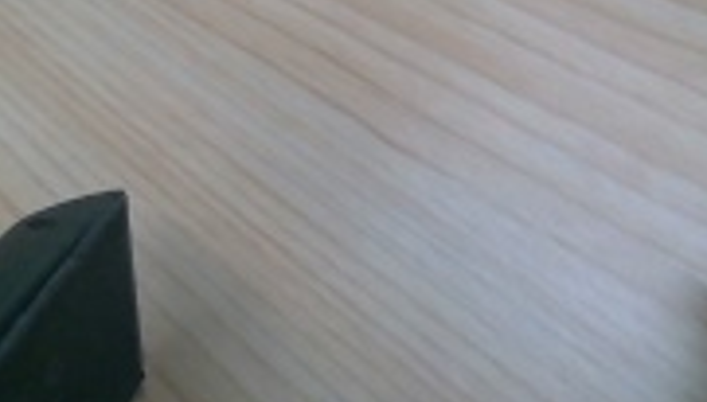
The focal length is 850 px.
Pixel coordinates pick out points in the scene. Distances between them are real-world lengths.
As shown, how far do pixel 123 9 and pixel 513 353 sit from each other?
7.7 centimetres

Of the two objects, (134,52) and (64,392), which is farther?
(134,52)

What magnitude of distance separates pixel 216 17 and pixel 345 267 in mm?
45

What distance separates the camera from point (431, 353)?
0.341 feet

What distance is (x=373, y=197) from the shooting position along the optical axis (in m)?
0.11

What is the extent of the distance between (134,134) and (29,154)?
15 millimetres

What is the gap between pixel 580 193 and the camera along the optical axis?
0.11 metres

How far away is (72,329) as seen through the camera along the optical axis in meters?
0.07

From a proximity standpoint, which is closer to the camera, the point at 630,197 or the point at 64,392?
the point at 64,392

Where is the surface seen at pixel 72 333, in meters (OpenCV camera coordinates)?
(-0.024, 0.011, 0.074)

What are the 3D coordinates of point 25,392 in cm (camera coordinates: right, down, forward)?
(-2.5, 1.5, 6.6)

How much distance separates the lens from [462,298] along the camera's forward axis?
0.351 ft

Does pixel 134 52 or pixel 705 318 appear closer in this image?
pixel 705 318

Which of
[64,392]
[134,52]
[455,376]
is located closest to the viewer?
[64,392]

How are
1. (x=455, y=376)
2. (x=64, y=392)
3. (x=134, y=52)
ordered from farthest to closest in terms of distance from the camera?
(x=134, y=52)
(x=455, y=376)
(x=64, y=392)

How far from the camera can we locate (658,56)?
0.12 metres

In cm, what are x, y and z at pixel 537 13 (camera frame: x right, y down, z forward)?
(2.8, -2.8, 12.7)

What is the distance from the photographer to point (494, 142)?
0.12m

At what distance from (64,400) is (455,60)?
0.243 ft

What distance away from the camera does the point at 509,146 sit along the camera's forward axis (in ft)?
0.38

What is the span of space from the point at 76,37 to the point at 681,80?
89 mm

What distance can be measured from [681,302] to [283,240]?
0.05 m

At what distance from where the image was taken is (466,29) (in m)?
0.13
